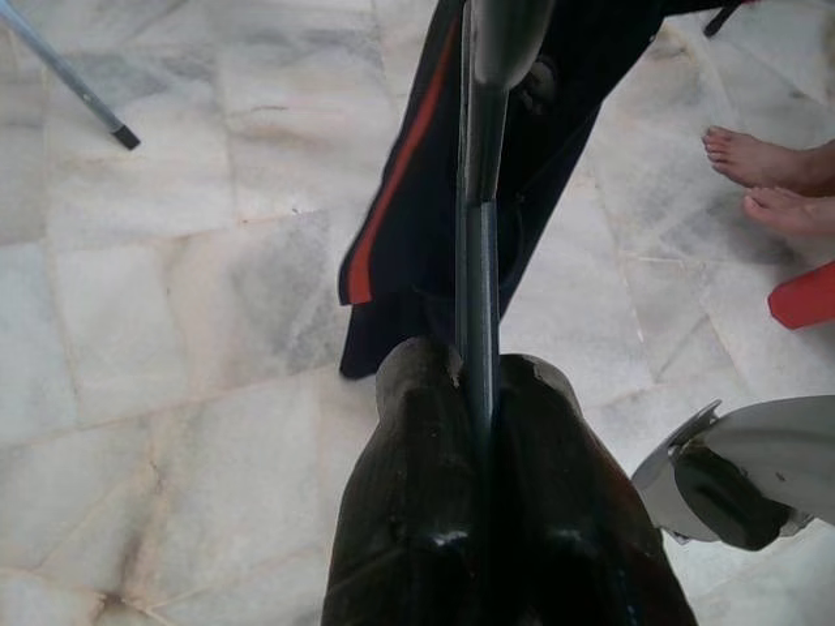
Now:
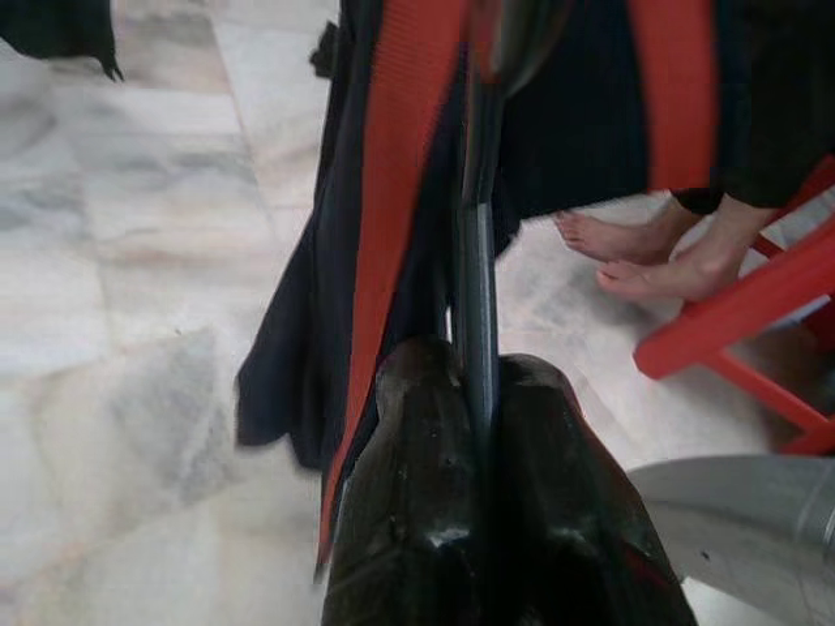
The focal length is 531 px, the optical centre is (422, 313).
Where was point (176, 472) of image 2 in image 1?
[284, 343]
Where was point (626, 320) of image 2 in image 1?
[767, 258]
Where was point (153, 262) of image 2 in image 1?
[277, 139]
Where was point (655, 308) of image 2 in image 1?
[805, 249]
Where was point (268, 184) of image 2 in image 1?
[394, 69]
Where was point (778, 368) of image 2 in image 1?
out of view
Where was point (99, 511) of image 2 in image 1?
[216, 366]
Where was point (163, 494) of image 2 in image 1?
[271, 361]
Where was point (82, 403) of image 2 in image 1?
[206, 267]
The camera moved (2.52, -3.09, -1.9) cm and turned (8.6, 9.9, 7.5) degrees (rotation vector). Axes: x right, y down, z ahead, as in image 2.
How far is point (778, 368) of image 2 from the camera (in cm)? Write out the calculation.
Same point in image 1: out of view, so can't triangulate
Estimated depth ≈ 99.7 cm
